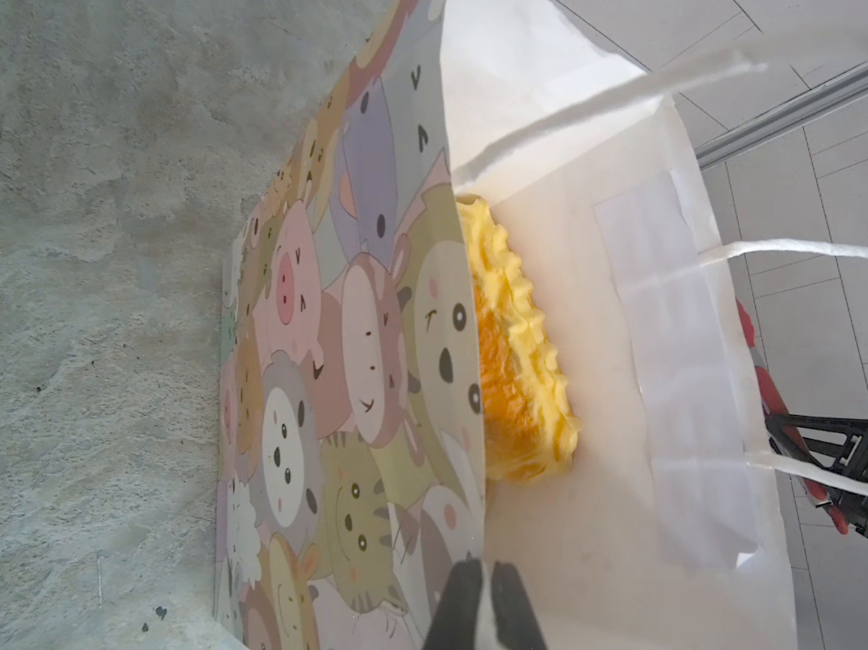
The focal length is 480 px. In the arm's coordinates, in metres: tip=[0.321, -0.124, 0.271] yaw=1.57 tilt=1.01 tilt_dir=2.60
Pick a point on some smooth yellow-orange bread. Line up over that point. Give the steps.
Smooth yellow-orange bread: pixel (531, 423)
Where the gripper would land: (407, 567)
Gap right in the image: about 0.092 m
Gap up in the image: about 0.042 m
Image right, in the arm's axes = (cos(yaw), sin(yaw)) = (cos(1.57), sin(1.57)) = (0.001, 1.000)
Image up, in the arm's axes = (-sin(yaw), cos(yaw)) = (-1.000, 0.001)
Move = gap right * image right + gap up * image up = 0.092 * (0.001, 1.000) + 0.042 * (-1.000, 0.001) = (-0.042, 0.092) m
New position = tip + move = (0.321, -0.124) + (-0.042, 0.092) = (0.279, -0.032) m
Length of the move = sqrt((-0.042)^2 + 0.092^2) = 0.101 m
Lined up before moving (within 0.02 m)? 0.101 >= 0.02, so no
